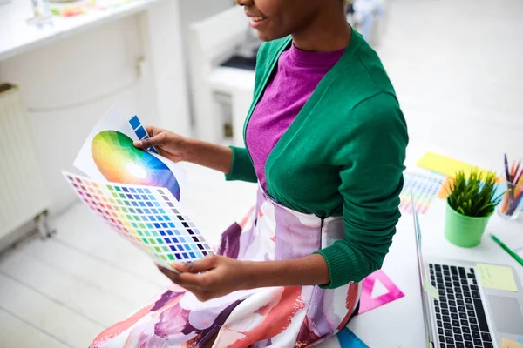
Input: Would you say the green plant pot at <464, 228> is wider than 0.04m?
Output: Yes.
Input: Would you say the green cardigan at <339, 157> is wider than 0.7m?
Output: No.
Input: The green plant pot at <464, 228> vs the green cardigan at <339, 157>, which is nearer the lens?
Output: The green cardigan.
